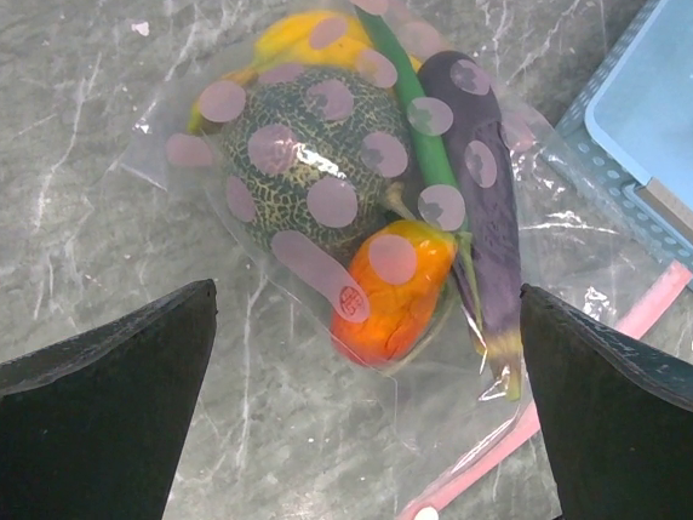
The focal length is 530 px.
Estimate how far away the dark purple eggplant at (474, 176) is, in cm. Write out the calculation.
Physical size ≈ 20.1 cm
Edges: (452, 51), (514, 399)
Size in pixels = √((514 − 452)² + (399 − 51)²) = 353 px
Depth = focal length × physical size / size in pixels = 530 × 20.1 / 353 = 30.2 cm
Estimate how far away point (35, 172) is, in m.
0.344
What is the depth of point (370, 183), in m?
0.265
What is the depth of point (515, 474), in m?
0.382
